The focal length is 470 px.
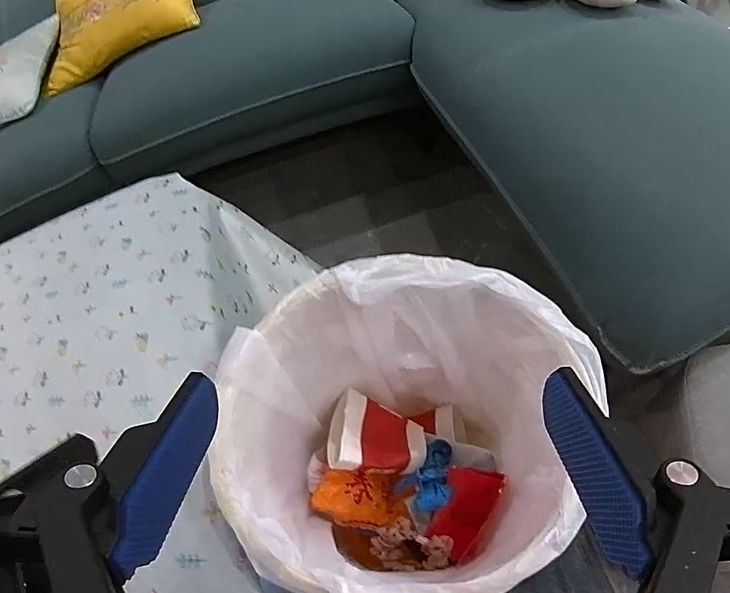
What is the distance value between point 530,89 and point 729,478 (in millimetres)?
567

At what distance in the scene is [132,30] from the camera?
2.778 ft

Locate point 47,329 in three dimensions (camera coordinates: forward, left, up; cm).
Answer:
(40.5, 32.5, -4.1)

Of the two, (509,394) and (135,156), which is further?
(135,156)

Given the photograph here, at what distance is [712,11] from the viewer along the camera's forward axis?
43.09 inches

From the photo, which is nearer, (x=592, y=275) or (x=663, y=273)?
(x=663, y=273)

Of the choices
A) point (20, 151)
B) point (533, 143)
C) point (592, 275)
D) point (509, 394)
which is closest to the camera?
point (509, 394)

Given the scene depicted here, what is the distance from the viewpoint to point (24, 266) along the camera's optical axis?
1.538 ft

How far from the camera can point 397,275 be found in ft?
1.143

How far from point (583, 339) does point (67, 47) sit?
4.020 ft

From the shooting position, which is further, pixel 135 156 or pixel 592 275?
pixel 135 156

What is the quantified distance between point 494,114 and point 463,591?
0.602 m

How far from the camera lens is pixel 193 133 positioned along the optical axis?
33.20 inches

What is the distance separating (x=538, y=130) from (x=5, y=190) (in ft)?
3.376

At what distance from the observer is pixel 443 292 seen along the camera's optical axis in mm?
351

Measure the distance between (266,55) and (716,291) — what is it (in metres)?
0.846

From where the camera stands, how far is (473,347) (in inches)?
15.17

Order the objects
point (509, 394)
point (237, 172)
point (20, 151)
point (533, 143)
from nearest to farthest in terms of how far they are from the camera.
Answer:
point (509, 394), point (533, 143), point (20, 151), point (237, 172)

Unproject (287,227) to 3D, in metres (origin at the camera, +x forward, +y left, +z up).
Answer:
(1.070, 0.179, 0.157)

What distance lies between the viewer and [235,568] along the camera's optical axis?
0.860ft

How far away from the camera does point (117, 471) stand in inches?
3.32

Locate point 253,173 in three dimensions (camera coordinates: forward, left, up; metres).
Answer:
(1.189, 0.296, 0.319)

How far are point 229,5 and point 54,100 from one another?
0.481m
